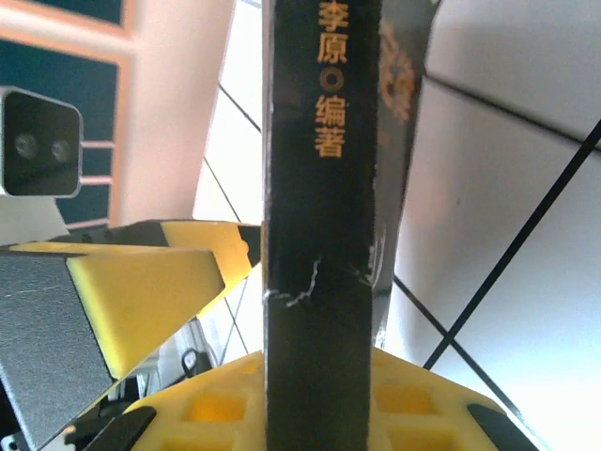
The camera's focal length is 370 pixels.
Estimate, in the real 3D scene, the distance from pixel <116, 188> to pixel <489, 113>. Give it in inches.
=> about 19.9 in
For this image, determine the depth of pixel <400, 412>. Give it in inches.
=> about 2.7 in
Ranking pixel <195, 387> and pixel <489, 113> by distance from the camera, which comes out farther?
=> pixel <489, 113>
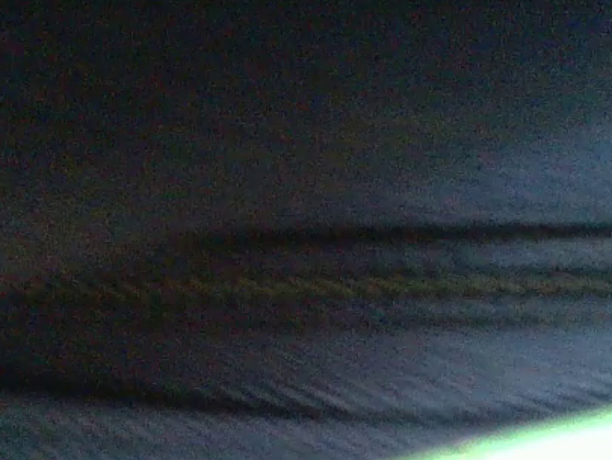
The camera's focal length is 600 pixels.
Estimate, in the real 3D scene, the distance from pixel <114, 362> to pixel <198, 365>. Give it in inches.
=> about 0.6 in
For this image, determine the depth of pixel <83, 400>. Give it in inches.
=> about 3.8 in
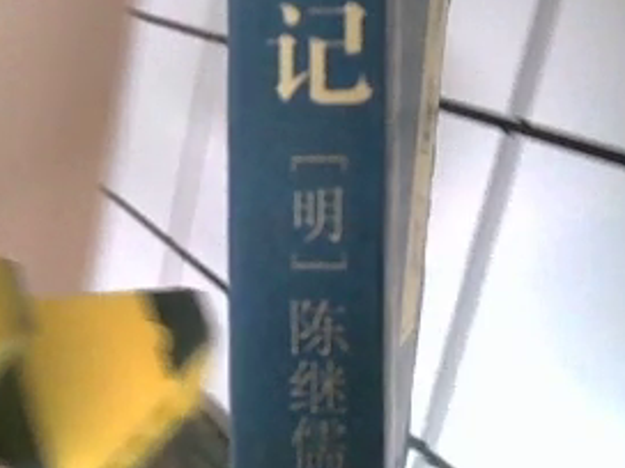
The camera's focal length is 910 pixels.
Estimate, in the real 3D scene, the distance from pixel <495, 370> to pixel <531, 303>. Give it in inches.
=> about 0.9 in
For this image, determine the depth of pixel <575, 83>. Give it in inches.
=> about 9.1 in
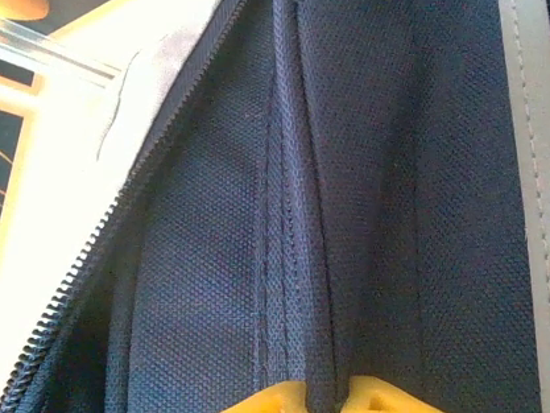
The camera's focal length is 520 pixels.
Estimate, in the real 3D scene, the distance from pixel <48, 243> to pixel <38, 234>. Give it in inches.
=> about 0.7 in
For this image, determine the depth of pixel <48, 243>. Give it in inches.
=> about 30.0 in
